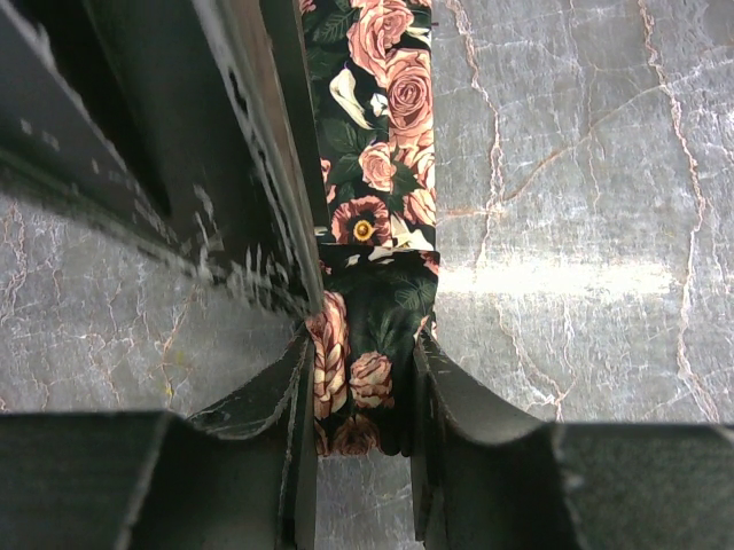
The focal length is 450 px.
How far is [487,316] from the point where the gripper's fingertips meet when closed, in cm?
4.3

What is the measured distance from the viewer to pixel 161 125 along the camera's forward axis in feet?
0.223

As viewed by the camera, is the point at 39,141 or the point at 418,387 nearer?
the point at 39,141

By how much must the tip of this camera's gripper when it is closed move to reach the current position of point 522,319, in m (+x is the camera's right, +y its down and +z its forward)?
(0.053, -0.004, 0.007)

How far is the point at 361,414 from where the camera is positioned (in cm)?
11.8

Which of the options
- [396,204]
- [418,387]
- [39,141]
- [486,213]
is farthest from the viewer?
[486,213]

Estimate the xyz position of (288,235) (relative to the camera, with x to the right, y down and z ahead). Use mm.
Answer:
(-16, -8, 82)

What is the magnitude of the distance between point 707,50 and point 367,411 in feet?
0.602

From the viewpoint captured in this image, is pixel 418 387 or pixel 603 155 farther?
pixel 603 155

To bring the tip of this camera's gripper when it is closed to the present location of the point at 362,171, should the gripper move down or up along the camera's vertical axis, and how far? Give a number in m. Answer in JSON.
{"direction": "up", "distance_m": 0.051}

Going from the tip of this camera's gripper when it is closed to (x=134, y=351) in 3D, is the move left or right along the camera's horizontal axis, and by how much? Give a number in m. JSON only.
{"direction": "left", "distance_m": 0.085}

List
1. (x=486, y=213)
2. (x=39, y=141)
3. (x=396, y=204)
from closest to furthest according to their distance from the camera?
(x=39, y=141)
(x=396, y=204)
(x=486, y=213)

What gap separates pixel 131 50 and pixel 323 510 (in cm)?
14.2

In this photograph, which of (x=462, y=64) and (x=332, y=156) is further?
(x=462, y=64)

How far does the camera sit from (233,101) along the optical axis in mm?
64

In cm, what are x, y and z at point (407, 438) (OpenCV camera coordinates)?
(0.9, 4.4, 12.1)

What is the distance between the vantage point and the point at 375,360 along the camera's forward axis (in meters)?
0.118

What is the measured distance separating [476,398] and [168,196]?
0.218 feet

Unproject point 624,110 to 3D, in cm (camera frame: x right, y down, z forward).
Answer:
(9.4, -6.2, 16.7)

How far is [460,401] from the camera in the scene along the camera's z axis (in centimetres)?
8.4

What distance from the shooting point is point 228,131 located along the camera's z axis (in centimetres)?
6.8

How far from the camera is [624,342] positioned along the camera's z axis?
0.153 meters

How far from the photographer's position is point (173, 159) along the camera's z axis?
72 mm

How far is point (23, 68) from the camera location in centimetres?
6.1

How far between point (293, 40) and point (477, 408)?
0.088 meters

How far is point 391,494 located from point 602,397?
0.078m
